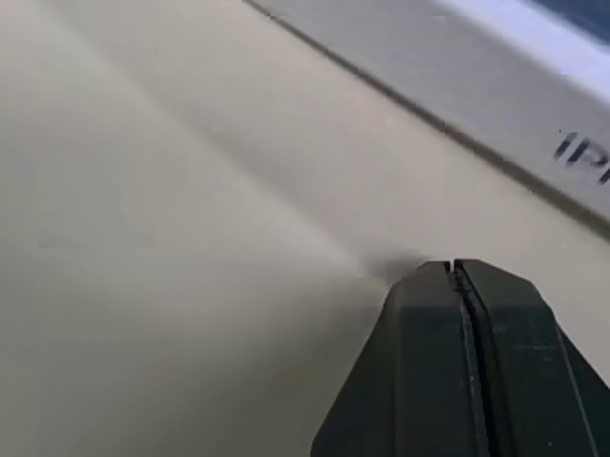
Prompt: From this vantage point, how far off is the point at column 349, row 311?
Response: Somewhere near 10 cm.

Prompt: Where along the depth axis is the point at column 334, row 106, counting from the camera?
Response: Maybe 11 cm.

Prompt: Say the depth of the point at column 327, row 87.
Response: I'd say 11 cm.

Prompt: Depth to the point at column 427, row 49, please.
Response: Approximately 10 cm.

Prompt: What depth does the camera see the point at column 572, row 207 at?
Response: 10 cm from the camera.

